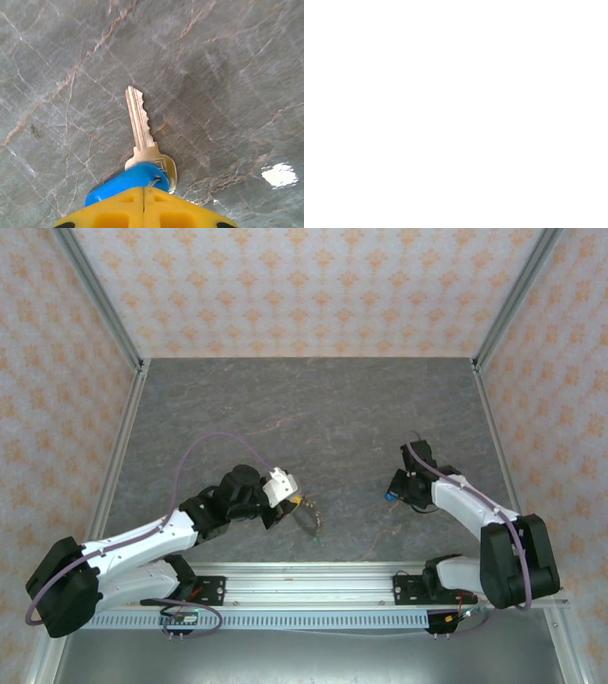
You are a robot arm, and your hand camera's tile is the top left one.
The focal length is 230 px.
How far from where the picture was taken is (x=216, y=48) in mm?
96

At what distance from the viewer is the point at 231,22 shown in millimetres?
93

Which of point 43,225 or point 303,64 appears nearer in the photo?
point 303,64

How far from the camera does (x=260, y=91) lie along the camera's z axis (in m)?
0.096

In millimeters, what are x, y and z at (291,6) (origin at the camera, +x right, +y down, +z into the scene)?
(54, -42, 89)

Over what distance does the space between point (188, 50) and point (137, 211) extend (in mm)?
67

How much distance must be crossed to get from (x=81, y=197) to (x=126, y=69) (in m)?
0.071

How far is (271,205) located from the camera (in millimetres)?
102

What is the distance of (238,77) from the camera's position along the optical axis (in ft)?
0.316

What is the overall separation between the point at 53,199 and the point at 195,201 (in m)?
0.076

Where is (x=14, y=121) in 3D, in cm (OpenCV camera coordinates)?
(-7.4, 0.4, 11.9)

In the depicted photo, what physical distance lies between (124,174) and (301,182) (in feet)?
0.256

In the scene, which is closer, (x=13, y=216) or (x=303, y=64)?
(x=303, y=64)

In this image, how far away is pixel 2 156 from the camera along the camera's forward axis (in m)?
0.124

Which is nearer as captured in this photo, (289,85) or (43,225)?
(289,85)

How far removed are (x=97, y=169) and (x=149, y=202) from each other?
47 mm

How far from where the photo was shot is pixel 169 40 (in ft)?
0.324

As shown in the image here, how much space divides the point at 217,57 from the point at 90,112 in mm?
64

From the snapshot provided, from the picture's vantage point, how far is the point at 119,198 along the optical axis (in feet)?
0.261

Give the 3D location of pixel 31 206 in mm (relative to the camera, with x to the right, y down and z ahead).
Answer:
(-68, 52, 126)

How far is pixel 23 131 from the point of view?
11.9 cm
